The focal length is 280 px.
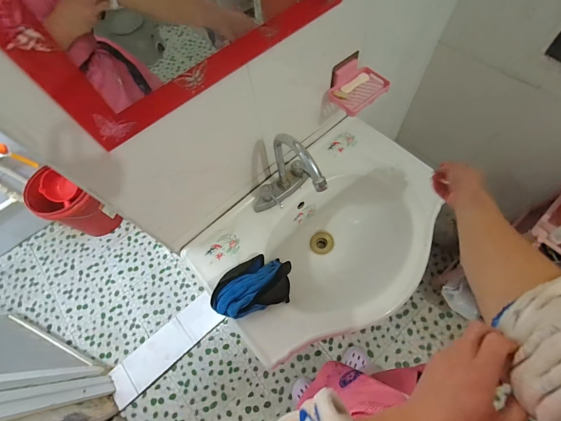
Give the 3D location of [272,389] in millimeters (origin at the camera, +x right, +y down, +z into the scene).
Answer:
(-33, 805, 1257)

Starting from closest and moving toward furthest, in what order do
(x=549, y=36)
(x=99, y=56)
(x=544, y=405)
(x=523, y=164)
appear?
(x=544, y=405) < (x=549, y=36) < (x=99, y=56) < (x=523, y=164)

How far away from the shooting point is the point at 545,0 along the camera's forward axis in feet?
2.019

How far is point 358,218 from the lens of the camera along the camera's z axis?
28.52 inches

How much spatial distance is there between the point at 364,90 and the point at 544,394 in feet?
1.962

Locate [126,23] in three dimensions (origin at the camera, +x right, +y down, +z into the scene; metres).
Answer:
(-1.115, -1.356, 2.043)

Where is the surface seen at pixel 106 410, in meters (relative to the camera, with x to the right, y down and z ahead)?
(-0.756, 0.870, 1.225)

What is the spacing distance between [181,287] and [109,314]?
423mm

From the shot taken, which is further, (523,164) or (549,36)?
(523,164)

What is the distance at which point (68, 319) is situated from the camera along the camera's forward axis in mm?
1565

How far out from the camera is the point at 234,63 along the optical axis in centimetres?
42.1

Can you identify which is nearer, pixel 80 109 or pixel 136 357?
pixel 80 109

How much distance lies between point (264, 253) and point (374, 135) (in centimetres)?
44.3

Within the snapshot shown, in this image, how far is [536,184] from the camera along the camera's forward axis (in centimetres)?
91.7

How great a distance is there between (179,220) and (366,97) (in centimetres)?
50.7

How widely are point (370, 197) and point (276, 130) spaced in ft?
0.970

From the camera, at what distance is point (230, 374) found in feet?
4.270

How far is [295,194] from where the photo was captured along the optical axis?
71.4cm

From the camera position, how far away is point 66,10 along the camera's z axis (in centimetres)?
64.6

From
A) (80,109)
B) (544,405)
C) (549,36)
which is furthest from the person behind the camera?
(549,36)

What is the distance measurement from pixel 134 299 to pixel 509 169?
183.8cm

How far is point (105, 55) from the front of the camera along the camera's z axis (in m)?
0.809

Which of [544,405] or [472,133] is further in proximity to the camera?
[472,133]
